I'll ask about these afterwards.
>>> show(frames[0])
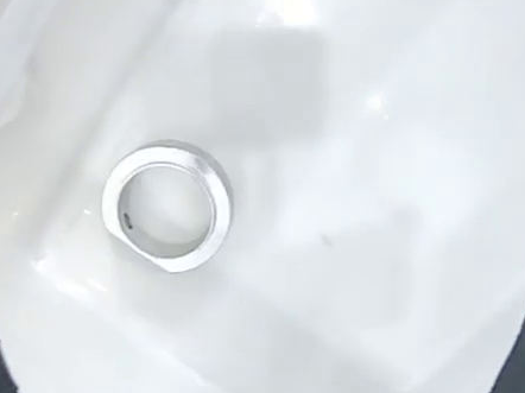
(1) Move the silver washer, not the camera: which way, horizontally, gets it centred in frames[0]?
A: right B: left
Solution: A: right
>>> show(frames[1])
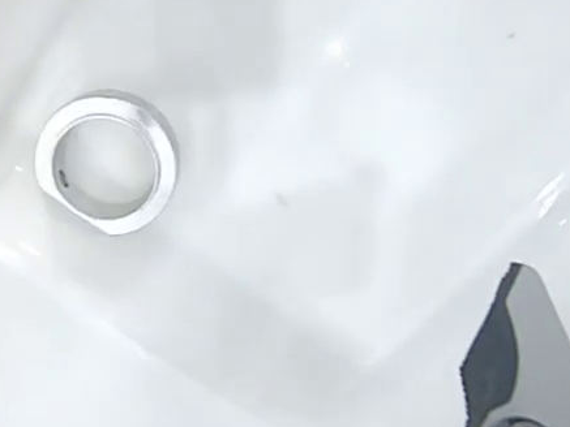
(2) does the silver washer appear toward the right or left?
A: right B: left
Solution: B: left
